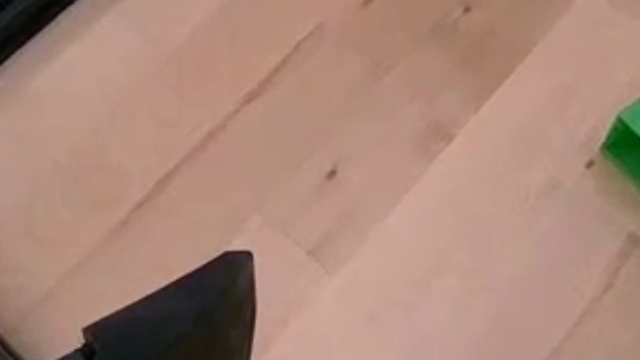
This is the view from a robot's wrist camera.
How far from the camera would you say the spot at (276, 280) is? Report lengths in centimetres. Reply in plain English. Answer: The camera sees the spot at (276, 280) at a depth of 31.0 centimetres.
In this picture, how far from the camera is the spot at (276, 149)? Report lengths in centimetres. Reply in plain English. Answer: The distance from the camera to the spot at (276, 149) is 33.7 centimetres.
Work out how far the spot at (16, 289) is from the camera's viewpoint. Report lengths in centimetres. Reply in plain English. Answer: From the lens, the spot at (16, 289) is about 32.6 centimetres away.
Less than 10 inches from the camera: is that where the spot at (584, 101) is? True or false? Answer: False.
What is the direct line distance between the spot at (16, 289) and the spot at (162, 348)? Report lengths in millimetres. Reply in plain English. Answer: The estimated distance from the spot at (162, 348) to the spot at (16, 289) is 278 millimetres.
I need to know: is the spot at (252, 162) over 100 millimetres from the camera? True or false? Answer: True.
